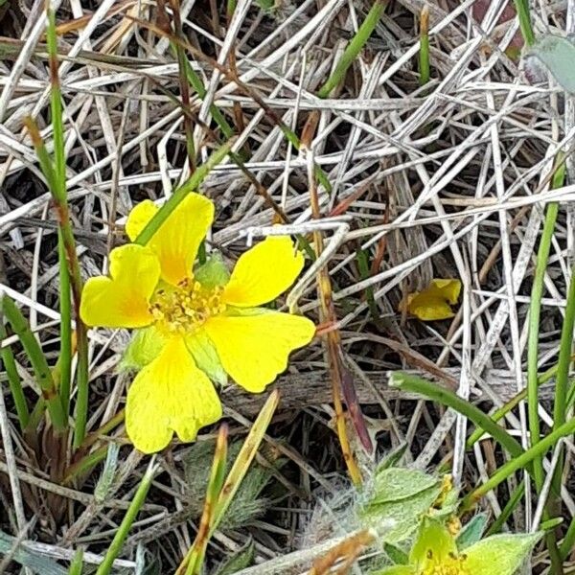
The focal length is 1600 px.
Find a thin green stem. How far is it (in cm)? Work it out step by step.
Pixel: (64, 223)
Endpoints: (49, 9), (80, 442)
Size in pixels = √((80 - 49)² + (442 - 9)²) = 434 px
Actual size ≈ 3.0 cm
Depth = focal length · actual size / size in pixels = 1600 · 3.0 / 434 = 11.1 cm
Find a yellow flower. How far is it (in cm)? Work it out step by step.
Pixel: (194, 320)
Endpoints: (161, 448), (211, 201)
Size in pixels = √((211 - 161)² + (448 - 201)²) = 252 px
Actual size ≈ 1.8 cm
Depth = focal length · actual size / size in pixels = 1600 · 1.8 / 252 = 11.4 cm
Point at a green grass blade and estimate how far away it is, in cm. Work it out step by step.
Pixel: (536, 335)
Endpoints: (539, 491), (547, 206)
Size in pixels = √((547 - 539)² + (491 - 206)²) = 285 px
Actual size ≈ 2.2 cm
Depth = focal length · actual size / size in pixels = 1600 · 2.2 / 285 = 12.4 cm
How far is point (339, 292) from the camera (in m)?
0.13
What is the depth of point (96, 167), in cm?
13.2
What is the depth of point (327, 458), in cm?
13.1
